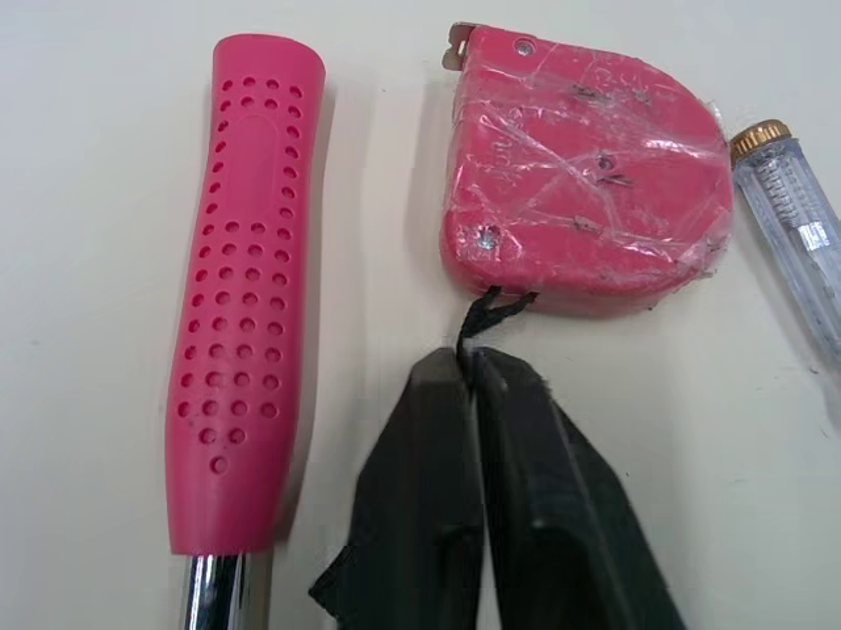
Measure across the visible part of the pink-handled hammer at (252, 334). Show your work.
Actual size ≈ 2.3 cm
Edges: (179, 327), (302, 339)
Apparent size = √((302 − 179)² + (339 − 327)²) = 124 px
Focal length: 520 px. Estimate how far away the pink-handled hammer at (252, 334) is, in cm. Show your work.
Distance from the camera = focal length × actual size ÷ apparent size = 520 × 2.3 ÷ 124 = 9.6 cm
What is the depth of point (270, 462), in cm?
9.0
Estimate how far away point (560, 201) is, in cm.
10.2
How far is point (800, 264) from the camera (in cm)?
11.4
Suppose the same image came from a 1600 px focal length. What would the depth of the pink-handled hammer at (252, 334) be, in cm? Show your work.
Distance from the camera = focal length × actual size ÷ apparent size = 1600 × 2.3 ÷ 124 = 29.7 cm
